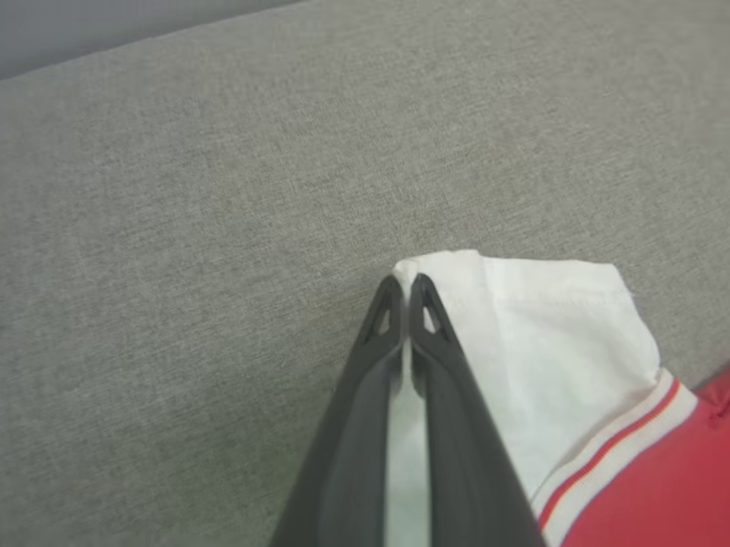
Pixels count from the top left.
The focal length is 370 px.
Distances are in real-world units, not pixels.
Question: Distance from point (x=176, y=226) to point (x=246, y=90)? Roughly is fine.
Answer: about 0.07 m

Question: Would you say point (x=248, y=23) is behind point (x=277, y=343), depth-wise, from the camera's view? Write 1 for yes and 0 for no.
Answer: 1

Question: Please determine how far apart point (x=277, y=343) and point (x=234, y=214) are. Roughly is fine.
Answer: about 0.05 m

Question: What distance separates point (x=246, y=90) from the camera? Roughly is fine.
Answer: about 0.16 m

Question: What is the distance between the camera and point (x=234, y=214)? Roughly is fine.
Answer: about 0.15 m

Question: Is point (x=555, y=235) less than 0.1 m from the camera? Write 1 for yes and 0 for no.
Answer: 0

